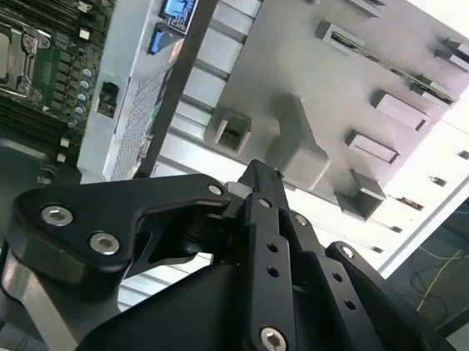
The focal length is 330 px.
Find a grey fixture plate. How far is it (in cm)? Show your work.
Location: (283, 59)
Edges: (245, 45), (429, 129)
Size in the image = √((429 - 245)² + (129 - 45)²) = 202 px
True size ≈ 21.2 cm
Distance from the camera = focal length · true size / size in the image = 330 · 21.2 / 202 = 34.6 cm
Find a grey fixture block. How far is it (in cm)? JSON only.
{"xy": [388, 105], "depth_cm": 32.8}
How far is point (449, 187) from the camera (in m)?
0.393
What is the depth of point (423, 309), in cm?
165.5
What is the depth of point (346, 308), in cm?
8.3
